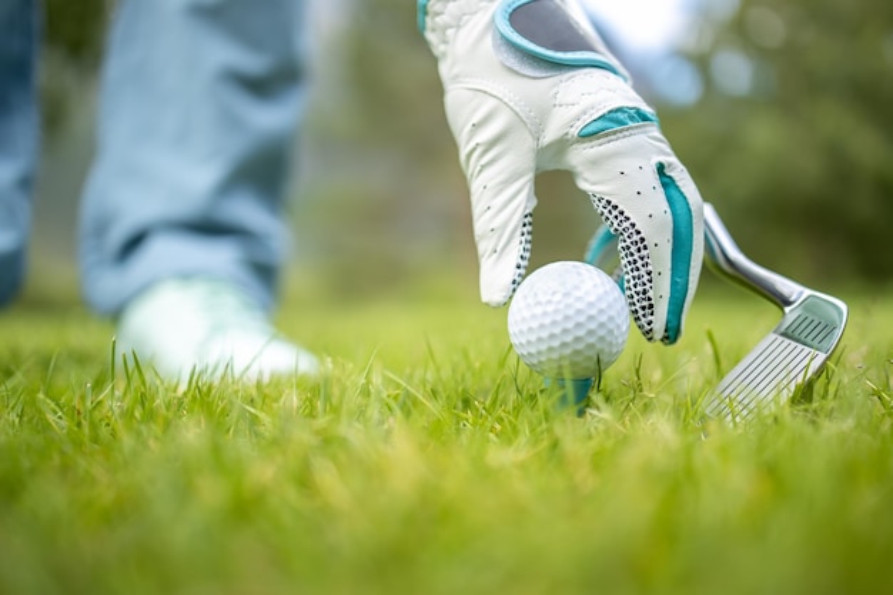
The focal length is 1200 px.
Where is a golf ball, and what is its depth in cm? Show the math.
Position in the image: (568, 320)
Edges: (508, 308), (628, 333)
Apparent span = √((628 - 508)² + (333 - 308)²) = 123 px
Physical span ≈ 4.3 cm
Depth = focal length · physical span / apparent span = 1200 · 4.3 / 123 = 42.0 cm
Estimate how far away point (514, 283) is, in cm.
42.7
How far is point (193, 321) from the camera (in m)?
0.597
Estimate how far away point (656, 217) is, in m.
0.421
